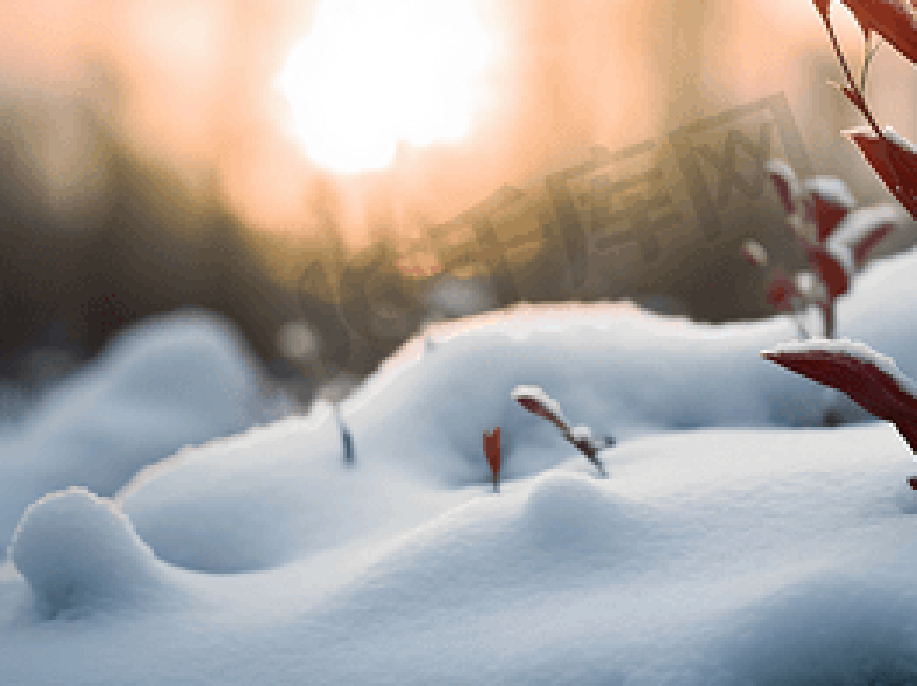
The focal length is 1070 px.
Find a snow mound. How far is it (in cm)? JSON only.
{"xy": [82, 554], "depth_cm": 31.5}
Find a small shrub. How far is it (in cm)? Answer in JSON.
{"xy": [820, 243], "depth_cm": 47.7}
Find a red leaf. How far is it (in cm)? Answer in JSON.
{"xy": [873, 390], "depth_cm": 26.4}
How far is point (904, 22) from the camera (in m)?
0.252
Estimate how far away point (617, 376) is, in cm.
48.6
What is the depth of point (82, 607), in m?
0.310
